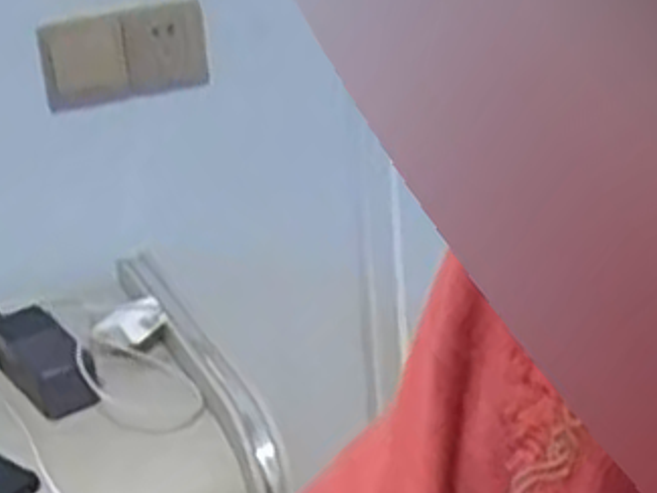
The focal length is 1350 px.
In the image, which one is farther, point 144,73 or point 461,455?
point 144,73

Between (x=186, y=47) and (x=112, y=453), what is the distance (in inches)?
18.68

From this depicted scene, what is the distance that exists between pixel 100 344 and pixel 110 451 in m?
0.13

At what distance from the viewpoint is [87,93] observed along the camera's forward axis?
52.89 inches

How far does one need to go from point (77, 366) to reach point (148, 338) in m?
0.10

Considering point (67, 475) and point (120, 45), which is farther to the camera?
point (120, 45)

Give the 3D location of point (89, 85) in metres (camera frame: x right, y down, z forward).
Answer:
(-0.238, -0.161, 1.343)

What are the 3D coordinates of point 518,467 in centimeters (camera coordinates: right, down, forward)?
(4.1, 4.8, 29.3)

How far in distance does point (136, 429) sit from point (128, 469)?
47mm

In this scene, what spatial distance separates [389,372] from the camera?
1501 mm

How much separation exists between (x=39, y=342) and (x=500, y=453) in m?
0.91

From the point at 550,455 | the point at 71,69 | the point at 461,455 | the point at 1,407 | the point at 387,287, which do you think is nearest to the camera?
the point at 550,455

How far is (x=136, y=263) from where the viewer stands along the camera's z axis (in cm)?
140.7

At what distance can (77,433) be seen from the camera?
3.712 ft

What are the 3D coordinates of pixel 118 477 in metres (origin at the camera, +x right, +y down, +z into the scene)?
(-0.173, 0.190, 1.099)

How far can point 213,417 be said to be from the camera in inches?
45.51

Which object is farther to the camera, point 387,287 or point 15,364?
point 387,287

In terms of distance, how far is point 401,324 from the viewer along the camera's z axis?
1508 mm

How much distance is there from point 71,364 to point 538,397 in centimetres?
92.0

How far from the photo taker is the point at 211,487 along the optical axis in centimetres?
112.8

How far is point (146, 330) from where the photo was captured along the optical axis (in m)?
1.25

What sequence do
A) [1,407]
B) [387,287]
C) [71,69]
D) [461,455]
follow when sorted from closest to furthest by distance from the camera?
1. [461,455]
2. [1,407]
3. [71,69]
4. [387,287]

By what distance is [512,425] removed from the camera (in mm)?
296
